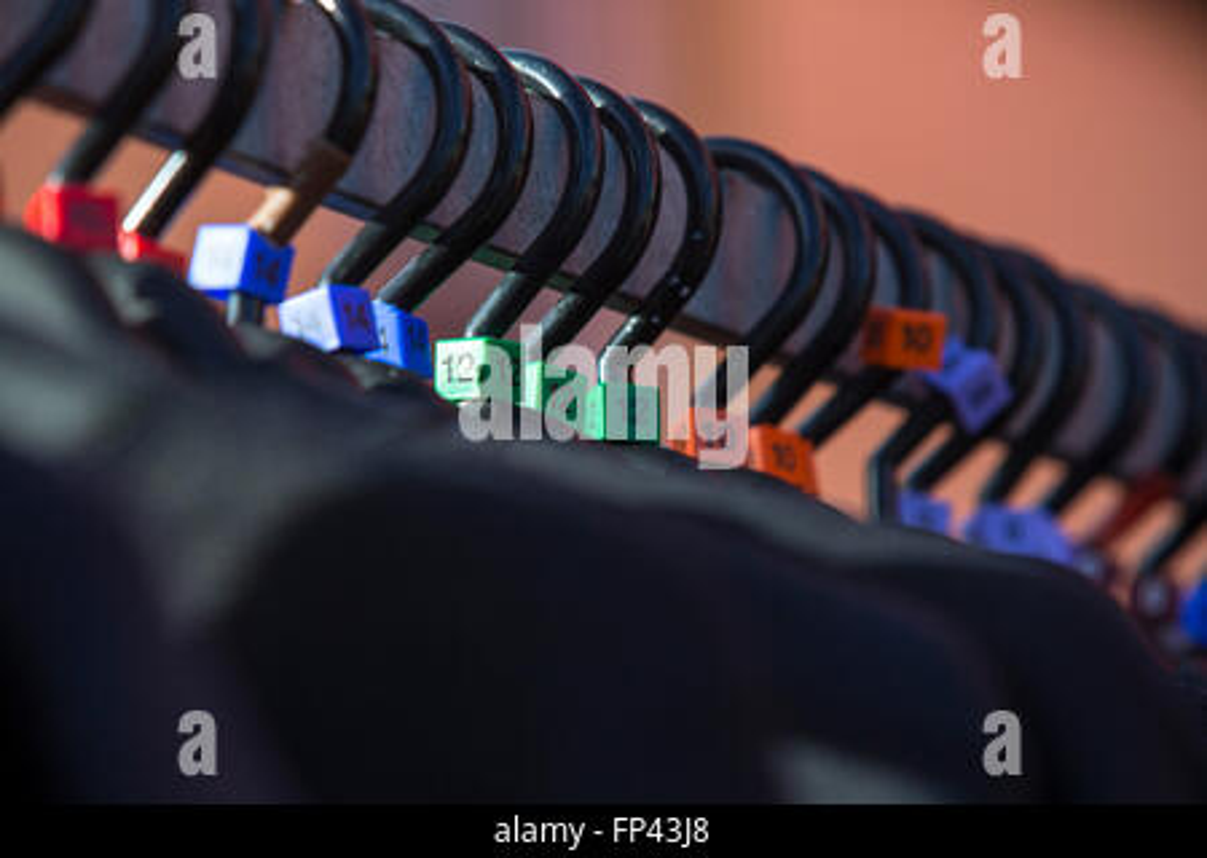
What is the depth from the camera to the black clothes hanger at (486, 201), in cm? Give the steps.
Edges: (477, 34), (410, 313)
Actual size across the line of sight ≈ 5.3 cm
Size in pixels = √((477 − 410)² + (313 − 34)²) = 287 px
Focal length ≈ 3760 px
Distance = focal length × actual size / size in pixels = 3760 × 5.3 / 287 = 69.4 cm
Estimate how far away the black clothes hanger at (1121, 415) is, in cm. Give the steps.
Edges: (1094, 288), (1058, 514)
Actual size across the line of sight ≈ 5.7 cm
Size in pixels = √((1094 − 1058)² + (514 − 288)²) = 229 px
Distance = focal length × actual size / size in pixels = 3760 × 5.7 / 229 = 93.6 cm
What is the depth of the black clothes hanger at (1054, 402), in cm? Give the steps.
Edges: (1016, 249), (1003, 502)
Actual size across the line of sight ≈ 6.0 cm
Size in pixels = √((1016 − 1003)² + (502 − 249)²) = 253 px
Distance = focal length × actual size / size in pixels = 3760 × 6.0 / 253 = 89.2 cm
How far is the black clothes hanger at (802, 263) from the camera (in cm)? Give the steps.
Edges: (708, 138), (752, 375)
Actual size across the line of sight ≈ 4.9 cm
Size in pixels = √((752 − 708)² + (375 − 138)²) = 241 px
Distance = focal length × actual size / size in pixels = 3760 × 4.9 / 241 = 76.4 cm
